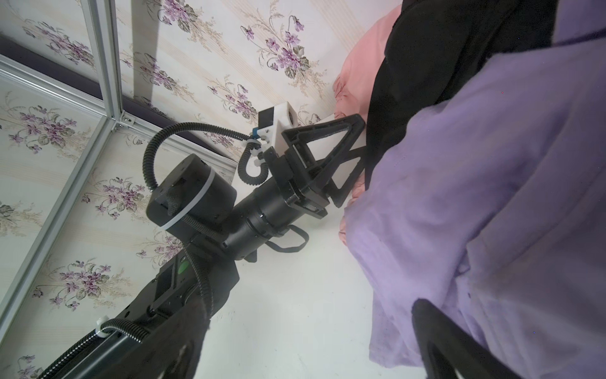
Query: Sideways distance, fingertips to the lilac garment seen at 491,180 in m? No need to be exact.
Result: 0.10 metres to the right
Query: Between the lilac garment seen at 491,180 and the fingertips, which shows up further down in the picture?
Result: the fingertips
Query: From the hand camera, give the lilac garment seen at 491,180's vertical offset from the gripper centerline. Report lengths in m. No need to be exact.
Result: 0.04 metres up
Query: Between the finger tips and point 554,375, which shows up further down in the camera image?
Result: point 554,375
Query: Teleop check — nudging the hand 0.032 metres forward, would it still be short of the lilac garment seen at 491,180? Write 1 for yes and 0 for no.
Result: 1
